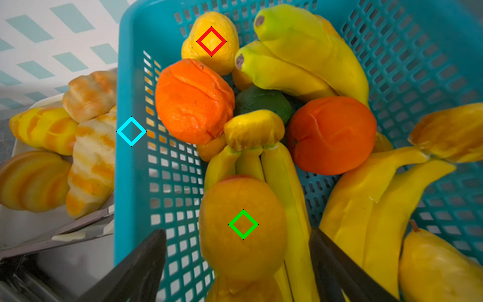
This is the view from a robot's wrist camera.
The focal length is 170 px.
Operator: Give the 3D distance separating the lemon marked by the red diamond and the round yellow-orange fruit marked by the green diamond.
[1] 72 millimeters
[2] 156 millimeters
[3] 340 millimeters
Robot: [2]
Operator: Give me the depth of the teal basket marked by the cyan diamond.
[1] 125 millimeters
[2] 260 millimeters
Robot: [1]
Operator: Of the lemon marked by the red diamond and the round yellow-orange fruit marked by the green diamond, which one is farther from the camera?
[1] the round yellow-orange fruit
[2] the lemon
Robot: [2]
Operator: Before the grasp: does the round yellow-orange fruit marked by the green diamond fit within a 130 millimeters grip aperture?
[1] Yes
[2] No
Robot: [1]
